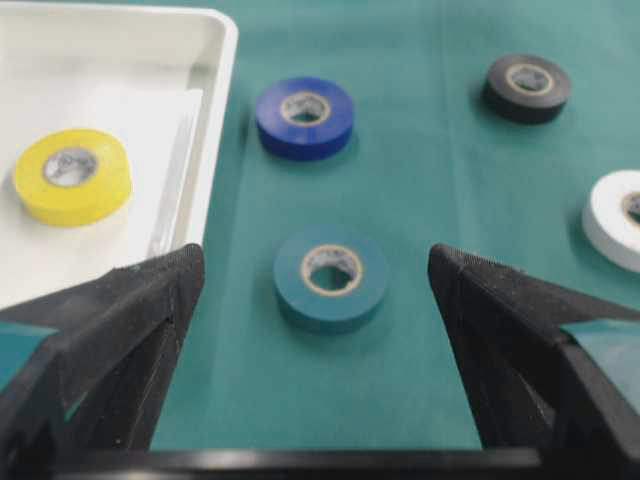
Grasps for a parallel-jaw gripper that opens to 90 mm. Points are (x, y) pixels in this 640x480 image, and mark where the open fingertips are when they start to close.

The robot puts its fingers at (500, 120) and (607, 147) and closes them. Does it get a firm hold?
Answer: No

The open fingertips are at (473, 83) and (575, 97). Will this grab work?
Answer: Yes

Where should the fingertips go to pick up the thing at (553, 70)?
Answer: [[472, 76], [578, 109]]

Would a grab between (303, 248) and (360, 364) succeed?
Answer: No

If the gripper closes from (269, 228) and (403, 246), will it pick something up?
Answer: No

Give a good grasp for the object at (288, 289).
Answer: [[259, 273], [401, 290]]

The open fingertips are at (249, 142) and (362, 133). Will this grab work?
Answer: Yes

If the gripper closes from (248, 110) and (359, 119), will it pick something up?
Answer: Yes

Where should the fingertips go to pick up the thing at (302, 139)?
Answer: [[249, 111], [360, 128]]

